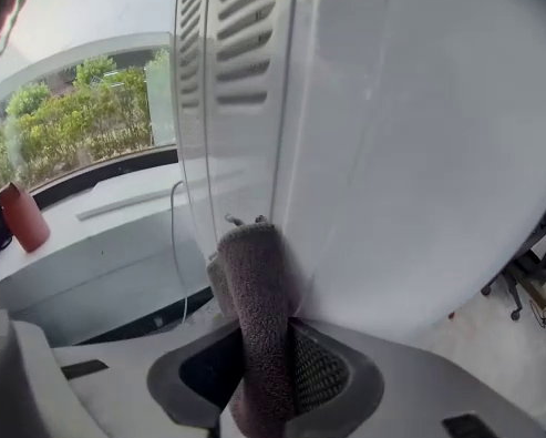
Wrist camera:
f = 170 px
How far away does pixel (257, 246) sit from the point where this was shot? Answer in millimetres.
92
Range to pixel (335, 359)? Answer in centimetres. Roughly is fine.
6
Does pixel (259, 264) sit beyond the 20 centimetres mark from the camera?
No
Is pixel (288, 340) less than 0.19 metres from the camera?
Yes
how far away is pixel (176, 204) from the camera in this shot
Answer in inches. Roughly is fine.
12
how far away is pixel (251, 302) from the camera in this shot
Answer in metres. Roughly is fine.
0.08
